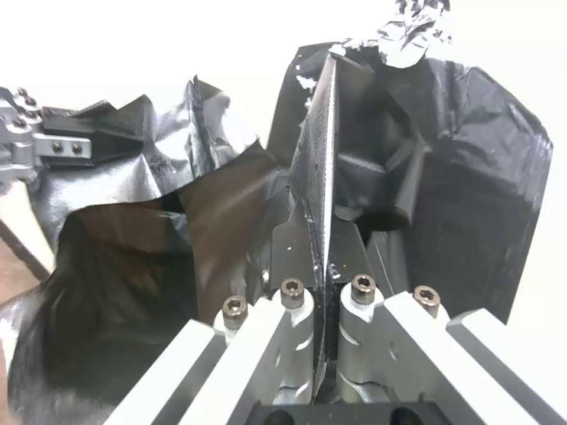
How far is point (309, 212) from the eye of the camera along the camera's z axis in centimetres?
12.8

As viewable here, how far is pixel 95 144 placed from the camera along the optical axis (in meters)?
0.201

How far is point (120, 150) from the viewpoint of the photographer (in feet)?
0.700
